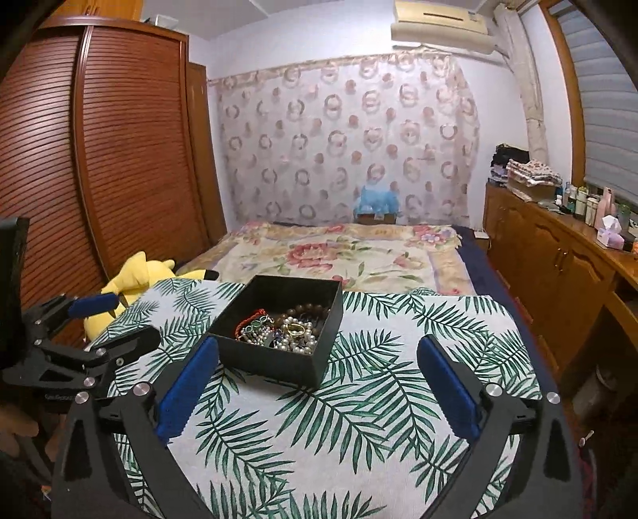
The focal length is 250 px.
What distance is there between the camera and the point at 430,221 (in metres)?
1.943

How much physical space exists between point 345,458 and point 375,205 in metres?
1.983

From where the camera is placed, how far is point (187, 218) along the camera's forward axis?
1239 mm

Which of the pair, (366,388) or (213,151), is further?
(213,151)

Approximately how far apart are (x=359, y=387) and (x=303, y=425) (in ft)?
0.231

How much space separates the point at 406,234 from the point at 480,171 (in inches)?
45.52

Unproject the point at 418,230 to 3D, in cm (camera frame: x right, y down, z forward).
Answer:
(58.7, -22.3, 133.2)

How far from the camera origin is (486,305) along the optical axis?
310mm

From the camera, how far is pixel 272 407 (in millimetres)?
222

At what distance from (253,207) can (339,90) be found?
1366 mm

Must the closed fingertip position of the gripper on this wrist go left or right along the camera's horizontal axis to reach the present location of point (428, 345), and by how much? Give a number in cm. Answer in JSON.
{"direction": "right", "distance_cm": 4.8}

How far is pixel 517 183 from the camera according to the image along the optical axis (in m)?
1.174

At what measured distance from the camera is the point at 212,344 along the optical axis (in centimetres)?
10.5

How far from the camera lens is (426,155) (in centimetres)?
172.0

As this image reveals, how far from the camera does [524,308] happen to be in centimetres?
114.0

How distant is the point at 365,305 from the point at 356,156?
6.084ft

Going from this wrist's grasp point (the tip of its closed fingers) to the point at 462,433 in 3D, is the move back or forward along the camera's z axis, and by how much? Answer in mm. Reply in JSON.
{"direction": "back", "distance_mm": 71}

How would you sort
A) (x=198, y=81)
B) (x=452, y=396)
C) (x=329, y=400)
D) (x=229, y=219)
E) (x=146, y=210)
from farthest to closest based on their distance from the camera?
(x=229, y=219), (x=198, y=81), (x=146, y=210), (x=329, y=400), (x=452, y=396)

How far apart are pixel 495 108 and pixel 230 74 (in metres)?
2.421

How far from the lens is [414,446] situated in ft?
0.541

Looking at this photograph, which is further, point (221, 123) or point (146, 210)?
point (221, 123)

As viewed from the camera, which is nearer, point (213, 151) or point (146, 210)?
point (146, 210)

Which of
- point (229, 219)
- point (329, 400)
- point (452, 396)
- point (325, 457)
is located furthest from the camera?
point (229, 219)

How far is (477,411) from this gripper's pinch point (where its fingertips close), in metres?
0.089

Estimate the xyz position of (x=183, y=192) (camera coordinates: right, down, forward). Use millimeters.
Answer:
(-753, -432, 1182)

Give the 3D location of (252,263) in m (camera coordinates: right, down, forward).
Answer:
(-0.321, -0.031, 1.186)

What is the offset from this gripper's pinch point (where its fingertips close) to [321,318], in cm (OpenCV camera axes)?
(0.4, 3.0, 20.2)
